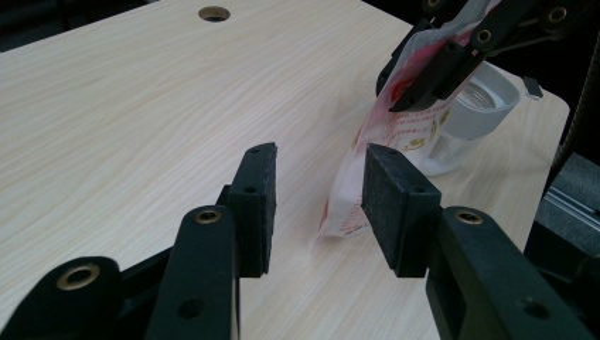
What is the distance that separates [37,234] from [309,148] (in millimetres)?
256

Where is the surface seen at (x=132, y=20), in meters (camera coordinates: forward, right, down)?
(0.445, -0.245, -0.218)

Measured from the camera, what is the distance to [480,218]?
0.073 meters

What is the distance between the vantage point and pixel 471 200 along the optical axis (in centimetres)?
33.1

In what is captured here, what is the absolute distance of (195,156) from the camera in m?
0.316

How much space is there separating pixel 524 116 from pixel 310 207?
0.354 meters

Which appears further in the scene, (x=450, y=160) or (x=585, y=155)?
(x=585, y=155)

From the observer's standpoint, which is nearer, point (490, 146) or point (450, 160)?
point (450, 160)

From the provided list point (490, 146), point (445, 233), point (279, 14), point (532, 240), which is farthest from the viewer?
point (279, 14)

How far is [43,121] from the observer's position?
0.317m

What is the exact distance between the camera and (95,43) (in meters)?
0.404

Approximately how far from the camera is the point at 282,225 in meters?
0.284

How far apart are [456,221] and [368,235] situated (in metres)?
0.224

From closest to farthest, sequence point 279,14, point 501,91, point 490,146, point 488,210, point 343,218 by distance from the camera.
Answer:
point 343,218 → point 501,91 → point 488,210 → point 490,146 → point 279,14

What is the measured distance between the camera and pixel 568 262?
15.49 inches

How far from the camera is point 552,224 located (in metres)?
1.119

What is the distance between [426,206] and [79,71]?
1.429 ft

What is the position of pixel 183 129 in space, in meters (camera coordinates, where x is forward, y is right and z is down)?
(0.335, -0.127, -0.044)

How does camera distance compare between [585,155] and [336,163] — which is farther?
[585,155]

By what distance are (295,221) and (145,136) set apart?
0.182 metres

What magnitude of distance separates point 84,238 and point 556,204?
1.496m

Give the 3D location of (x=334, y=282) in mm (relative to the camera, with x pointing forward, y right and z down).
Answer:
(259, 29, 95)

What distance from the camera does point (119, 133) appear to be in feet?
1.051
